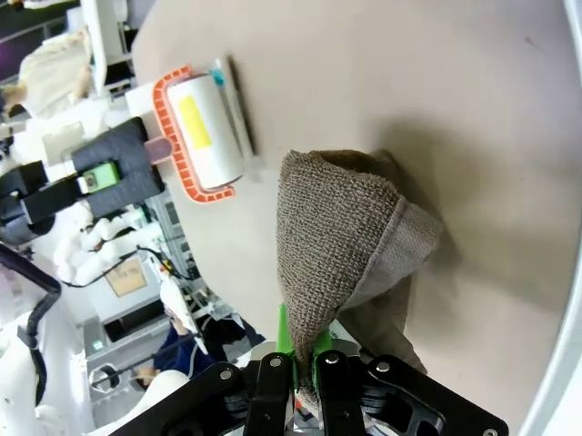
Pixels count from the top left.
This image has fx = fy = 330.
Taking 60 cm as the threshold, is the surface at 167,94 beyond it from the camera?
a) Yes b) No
b) No
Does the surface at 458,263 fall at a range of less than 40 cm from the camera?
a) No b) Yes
b) Yes
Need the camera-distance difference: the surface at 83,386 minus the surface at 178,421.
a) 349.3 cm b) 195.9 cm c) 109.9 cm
a) 349.3 cm
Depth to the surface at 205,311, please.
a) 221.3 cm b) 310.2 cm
a) 221.3 cm
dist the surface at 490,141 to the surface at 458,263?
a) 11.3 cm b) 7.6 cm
b) 7.6 cm
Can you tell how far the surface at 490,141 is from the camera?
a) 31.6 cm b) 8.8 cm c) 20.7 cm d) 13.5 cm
d) 13.5 cm
